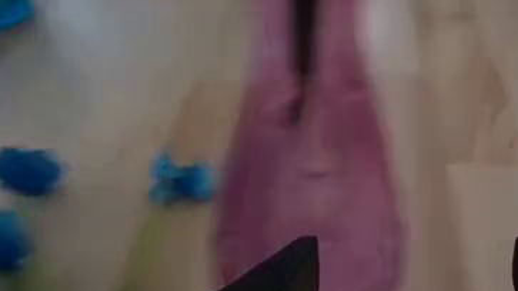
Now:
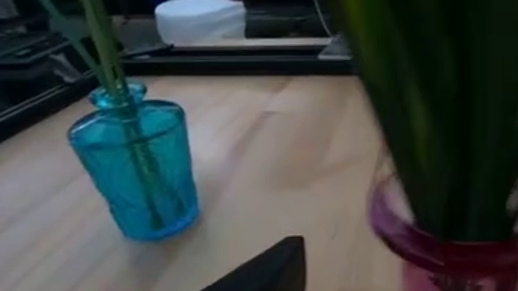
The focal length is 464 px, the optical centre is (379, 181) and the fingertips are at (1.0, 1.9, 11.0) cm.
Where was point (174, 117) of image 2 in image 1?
out of view
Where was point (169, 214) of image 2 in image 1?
out of view
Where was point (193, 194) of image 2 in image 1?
out of view
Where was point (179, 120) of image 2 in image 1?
out of view
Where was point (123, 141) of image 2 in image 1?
out of view
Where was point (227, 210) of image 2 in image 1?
[73, 8]
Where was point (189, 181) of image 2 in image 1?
out of view
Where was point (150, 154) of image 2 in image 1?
out of view
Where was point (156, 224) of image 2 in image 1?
out of view
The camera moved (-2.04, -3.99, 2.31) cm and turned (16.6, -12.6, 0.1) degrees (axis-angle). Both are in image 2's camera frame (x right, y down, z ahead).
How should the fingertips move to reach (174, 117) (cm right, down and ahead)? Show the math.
Match in image 1: out of view, so can't triangulate
Estimated depth ≈ 30.4 cm
Right of the camera = (x − centre x) × depth / focal length = (174 − 379) × 30.4 / 464 = -13.4 cm
Down from the camera = (y − centre y) × depth / focal length = (117 − 181) × 30.4 / 464 = -4.2 cm
From the fingertips = (right, down, depth) − fingertips = (-13.4, -4.2, 30.4) − (1.0, 1.9, 11.0) = (-14.4, -6.1, 19.4) cm
Between the fingers? no
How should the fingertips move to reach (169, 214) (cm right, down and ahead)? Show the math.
Match in image 1: out of view, so can't triangulate
Estimated depth ≈ 31.4 cm
Right of the camera ≈ -14.4 cm
Down from the camera ≈ 2.3 cm
From the fingertips = (right, down, depth) − fingertips = (-14.4, 2.3, 31.4) − (1.0, 1.9, 11.0) = (-15.4, 0.4, 20.4) cm
Between the fingers? no
